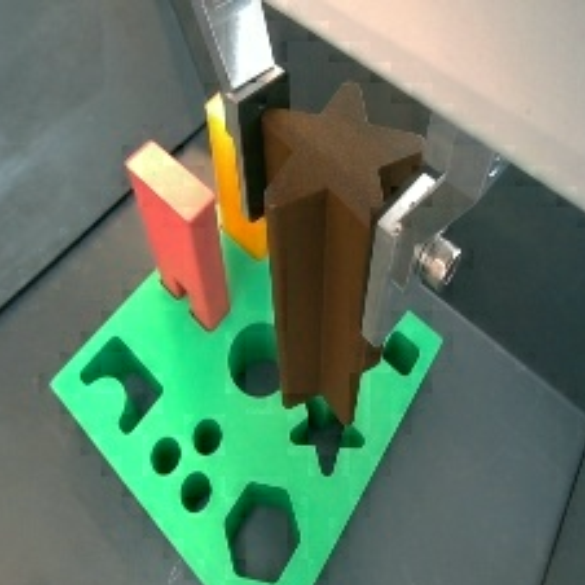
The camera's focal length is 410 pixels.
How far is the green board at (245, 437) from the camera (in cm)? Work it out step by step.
True span ≈ 23.6 cm
Edge pixels: (81, 349), (357, 498)
Apparent span = sqrt((357 - 81)^2 + (498 - 349)^2) = 314 px
Depth = focal length * true span / apparent span = 410 * 23.6 / 314 = 30.8 cm
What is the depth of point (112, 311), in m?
0.401
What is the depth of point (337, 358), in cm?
16.7
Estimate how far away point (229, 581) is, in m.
0.265
